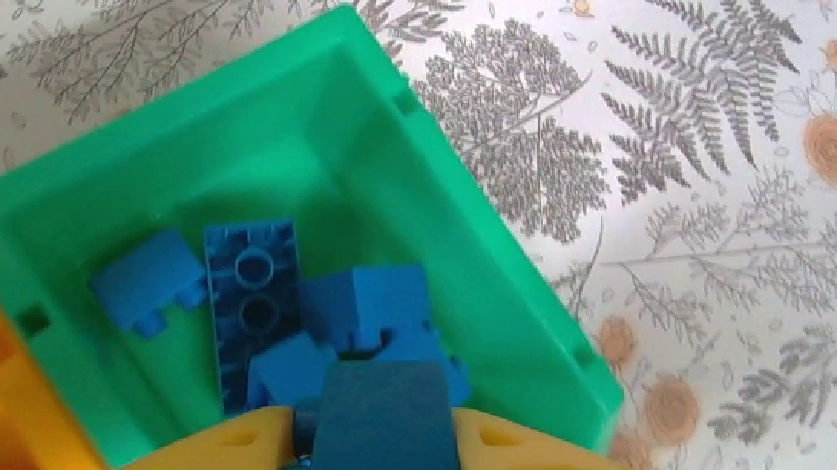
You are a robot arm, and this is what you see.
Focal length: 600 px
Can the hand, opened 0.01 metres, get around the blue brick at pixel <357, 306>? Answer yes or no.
no
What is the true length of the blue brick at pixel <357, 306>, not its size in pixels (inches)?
1.6 inches
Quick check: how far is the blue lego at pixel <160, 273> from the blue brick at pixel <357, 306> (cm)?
6.4 centimetres
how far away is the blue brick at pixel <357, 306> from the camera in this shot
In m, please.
0.180 metres
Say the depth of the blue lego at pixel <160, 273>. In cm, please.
18.9 centimetres
